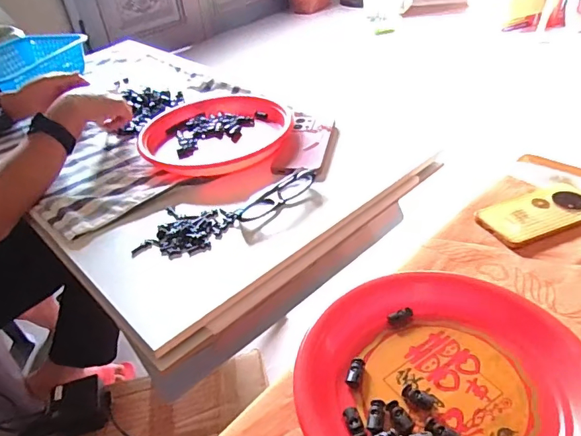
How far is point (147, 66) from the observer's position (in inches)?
45.17

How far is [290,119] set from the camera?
79.1cm

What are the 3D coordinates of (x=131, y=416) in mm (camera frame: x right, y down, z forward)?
(-261, 326, 754)

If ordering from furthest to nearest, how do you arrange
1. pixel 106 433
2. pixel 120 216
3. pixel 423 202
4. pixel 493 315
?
1. pixel 423 202
2. pixel 106 433
3. pixel 120 216
4. pixel 493 315

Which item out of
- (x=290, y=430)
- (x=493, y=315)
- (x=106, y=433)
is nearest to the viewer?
(x=290, y=430)

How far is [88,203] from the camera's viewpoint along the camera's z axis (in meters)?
0.663

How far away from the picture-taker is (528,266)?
53.3 centimetres

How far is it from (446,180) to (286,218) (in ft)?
1.214

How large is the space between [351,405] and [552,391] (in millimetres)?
178

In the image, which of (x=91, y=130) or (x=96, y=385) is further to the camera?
(x=91, y=130)

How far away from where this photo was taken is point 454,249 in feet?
1.870

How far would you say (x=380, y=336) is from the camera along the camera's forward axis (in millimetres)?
468

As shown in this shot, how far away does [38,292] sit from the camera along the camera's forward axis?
842mm

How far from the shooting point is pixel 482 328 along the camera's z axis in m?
0.461

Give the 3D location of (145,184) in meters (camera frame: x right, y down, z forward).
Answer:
(-0.220, -0.051, 0.705)

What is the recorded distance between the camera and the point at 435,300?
48.3cm

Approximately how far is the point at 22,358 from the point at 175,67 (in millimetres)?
795

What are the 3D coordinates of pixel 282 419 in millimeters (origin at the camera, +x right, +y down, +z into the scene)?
(-7, 178, 406)

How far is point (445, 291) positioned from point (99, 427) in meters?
0.604

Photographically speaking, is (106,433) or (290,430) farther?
(106,433)

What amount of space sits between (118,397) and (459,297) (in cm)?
58.6

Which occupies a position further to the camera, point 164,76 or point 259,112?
point 164,76

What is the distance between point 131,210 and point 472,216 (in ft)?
1.527
